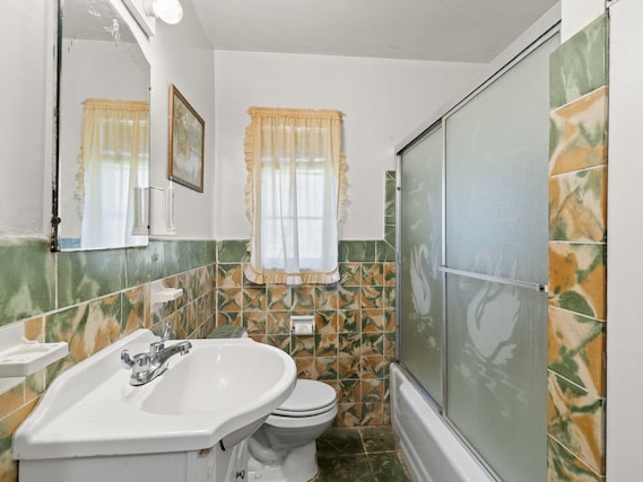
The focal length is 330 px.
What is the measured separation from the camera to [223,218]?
2.12 meters

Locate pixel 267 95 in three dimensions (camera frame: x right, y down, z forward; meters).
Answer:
(-0.34, -0.93, 2.13)

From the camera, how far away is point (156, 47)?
4.17 ft

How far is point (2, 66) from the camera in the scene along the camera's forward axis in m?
0.61

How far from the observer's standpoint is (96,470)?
635mm

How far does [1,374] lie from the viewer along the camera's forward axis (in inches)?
21.9

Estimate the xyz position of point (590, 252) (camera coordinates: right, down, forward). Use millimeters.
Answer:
(543, 23, 652)

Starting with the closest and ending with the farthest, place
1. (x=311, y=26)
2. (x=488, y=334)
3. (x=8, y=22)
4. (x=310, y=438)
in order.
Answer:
(x=8, y=22) → (x=488, y=334) → (x=310, y=438) → (x=311, y=26)

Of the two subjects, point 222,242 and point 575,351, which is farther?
point 222,242

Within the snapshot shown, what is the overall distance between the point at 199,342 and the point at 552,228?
1138 mm

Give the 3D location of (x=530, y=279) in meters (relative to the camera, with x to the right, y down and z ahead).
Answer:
(0.60, 0.11, 0.93)

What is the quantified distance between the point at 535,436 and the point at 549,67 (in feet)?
3.21

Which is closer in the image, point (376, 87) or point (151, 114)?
point (151, 114)

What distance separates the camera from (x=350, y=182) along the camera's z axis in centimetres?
218

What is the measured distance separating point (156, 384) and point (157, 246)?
525 millimetres

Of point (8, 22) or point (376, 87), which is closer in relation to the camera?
point (8, 22)

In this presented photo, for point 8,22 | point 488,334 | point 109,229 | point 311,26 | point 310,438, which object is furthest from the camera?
point 311,26

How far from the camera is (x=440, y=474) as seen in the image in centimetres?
132

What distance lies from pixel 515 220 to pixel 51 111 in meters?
1.21

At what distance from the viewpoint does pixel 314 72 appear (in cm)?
216

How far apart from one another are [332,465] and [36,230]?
179 cm

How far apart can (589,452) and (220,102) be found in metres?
2.29

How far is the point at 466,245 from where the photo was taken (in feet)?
4.24
